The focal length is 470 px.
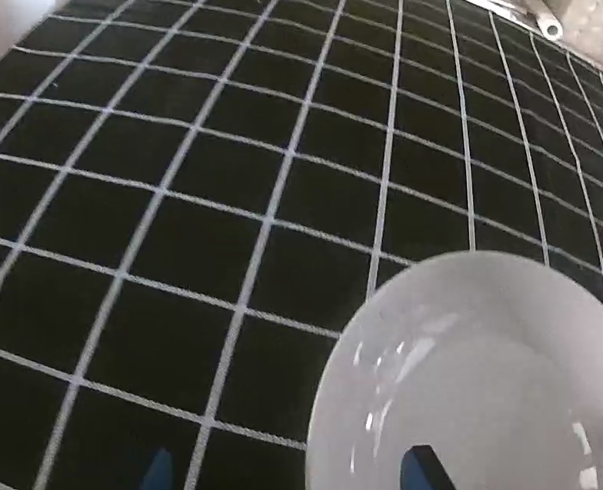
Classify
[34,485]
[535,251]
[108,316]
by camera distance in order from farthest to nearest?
[535,251]
[108,316]
[34,485]

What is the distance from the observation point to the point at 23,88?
0.240m

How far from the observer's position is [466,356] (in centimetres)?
17.9

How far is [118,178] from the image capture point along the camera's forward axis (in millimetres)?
213

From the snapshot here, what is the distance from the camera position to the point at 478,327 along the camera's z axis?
0.184 metres

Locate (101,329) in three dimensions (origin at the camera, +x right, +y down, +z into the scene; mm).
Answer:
(-78, 31, 169)

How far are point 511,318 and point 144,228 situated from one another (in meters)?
0.164

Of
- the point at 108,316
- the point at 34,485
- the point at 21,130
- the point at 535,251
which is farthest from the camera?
the point at 535,251

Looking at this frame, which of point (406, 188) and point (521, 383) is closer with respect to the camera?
point (521, 383)

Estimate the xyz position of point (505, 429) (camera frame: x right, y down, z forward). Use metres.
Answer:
(0.086, 0.073, 0.171)

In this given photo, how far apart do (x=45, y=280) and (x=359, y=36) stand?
286mm

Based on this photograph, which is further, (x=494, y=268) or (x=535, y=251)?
(x=535, y=251)

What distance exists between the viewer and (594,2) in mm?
1354

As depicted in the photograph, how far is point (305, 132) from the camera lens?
0.259m

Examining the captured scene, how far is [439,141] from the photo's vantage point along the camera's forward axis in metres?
0.285

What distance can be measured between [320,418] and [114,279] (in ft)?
0.340

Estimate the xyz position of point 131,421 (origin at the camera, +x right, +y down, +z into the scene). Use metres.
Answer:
(-0.061, 0.061, 0.152)

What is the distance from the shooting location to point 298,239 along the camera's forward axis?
0.702ft

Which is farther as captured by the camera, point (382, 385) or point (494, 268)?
point (494, 268)

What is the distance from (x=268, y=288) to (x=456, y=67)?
0.885 ft

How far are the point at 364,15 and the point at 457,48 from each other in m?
0.084

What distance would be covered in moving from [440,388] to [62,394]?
0.471 ft

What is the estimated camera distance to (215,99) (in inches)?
10.24
